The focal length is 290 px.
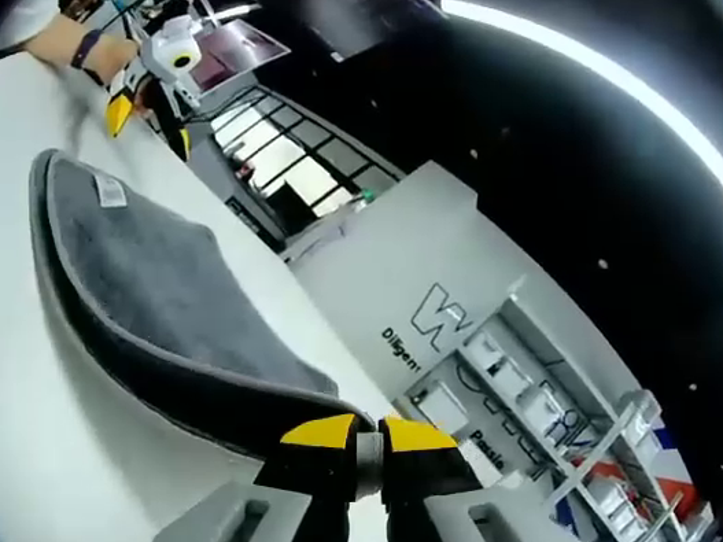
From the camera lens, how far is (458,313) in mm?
2650

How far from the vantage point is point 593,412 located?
170.1 centimetres

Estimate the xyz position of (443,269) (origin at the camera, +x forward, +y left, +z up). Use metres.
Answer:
(2.822, -0.824, 0.017)

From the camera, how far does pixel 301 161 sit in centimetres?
455.3

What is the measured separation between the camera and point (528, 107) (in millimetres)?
1643

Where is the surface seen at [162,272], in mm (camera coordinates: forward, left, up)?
(227, 188, 1)

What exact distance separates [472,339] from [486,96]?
6.588ft

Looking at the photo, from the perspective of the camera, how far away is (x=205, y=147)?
243.0 cm

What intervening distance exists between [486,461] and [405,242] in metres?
2.207

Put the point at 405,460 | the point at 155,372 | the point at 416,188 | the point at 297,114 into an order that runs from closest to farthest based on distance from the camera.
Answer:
the point at 405,460
the point at 155,372
the point at 416,188
the point at 297,114

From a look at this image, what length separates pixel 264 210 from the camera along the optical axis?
249.0 centimetres

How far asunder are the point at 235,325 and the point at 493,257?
2890mm

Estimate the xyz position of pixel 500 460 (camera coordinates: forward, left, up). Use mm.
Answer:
(1994, -1268, -1711)

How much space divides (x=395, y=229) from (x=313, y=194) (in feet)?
5.846

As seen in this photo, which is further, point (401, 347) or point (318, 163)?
point (318, 163)

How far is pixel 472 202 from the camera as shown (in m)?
2.984

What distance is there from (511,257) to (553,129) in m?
1.460

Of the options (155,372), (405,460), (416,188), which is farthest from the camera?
(416,188)

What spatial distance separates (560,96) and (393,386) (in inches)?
108.24

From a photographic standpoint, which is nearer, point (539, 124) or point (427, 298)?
point (539, 124)

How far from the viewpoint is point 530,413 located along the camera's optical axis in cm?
164.1

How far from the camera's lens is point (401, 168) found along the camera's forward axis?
4.031 metres

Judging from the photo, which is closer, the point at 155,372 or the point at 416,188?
the point at 155,372
